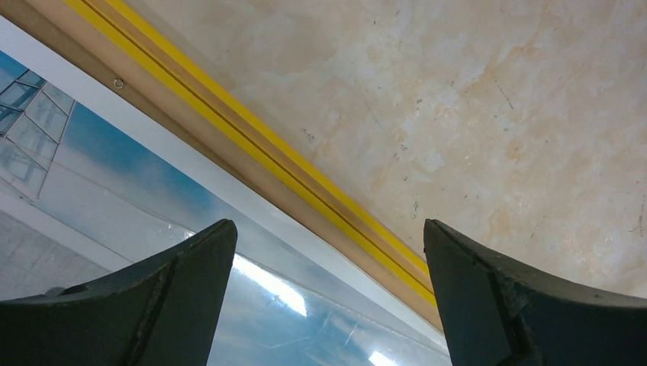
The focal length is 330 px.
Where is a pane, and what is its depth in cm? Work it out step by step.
Location: (43, 112)
Opposite edges: (40, 126), (56, 106)
Span in the image = √((56 - 40)² + (126 - 106)²) = 26 px
Real span ≈ 1.3 cm
Distance from the camera = focal length × real span / span in the image = 330 × 1.3 / 26 = 16.5 cm
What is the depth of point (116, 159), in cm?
17.4
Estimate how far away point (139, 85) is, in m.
0.168
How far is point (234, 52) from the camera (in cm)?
17.2
